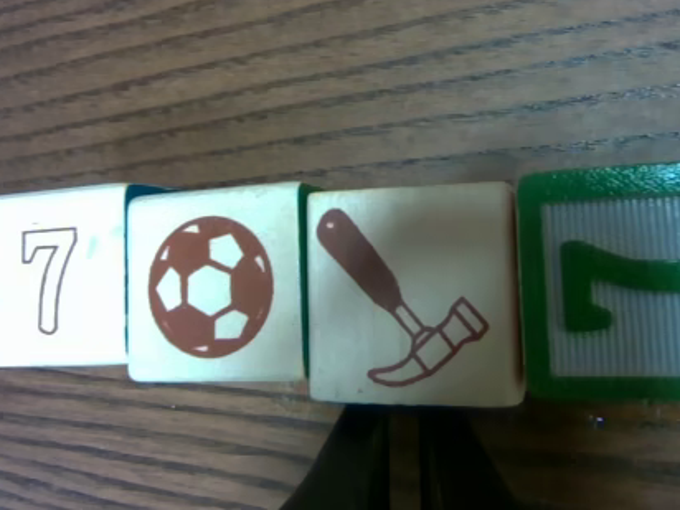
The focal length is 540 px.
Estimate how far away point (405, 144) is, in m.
0.11
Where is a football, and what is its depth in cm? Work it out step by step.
Pixel: (212, 268)
Edge pixels: (211, 217), (211, 357)
Span in pixels = 357 − 217 = 140 px
Actual span ≈ 2.1 cm
Distance = focal length × actual span / span in pixels = 540 × 2.1 / 140 = 8.1 cm
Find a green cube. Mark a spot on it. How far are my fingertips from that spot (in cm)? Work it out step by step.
Where the fingertips would meet: pixel (419, 407), depth ≈ 9.5 cm
Green cube: pixel (647, 309), depth ≈ 6.8 cm
Forward = object depth − fingertip depth = 6.8 − 9.5 = -2.7 cm
Right of the fingertips ≈ 2.9 cm
Down from the fingertips ≈ -2.2 cm
Straight-line distance = √(forward² + right² + down²) = √((-2.7)² + 2.9² + (-2.2)²) = 4.5 cm
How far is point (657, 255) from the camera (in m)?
0.07
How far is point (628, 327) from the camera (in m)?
0.07
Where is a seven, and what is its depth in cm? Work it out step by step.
Pixel: (53, 240)
Edge pixels: (49, 230), (49, 334)
Span in pixels = 334 − 230 = 104 px
Actual span ≈ 1.7 cm
Distance = focal length × actual span / span in pixels = 540 × 1.7 / 104 = 8.8 cm
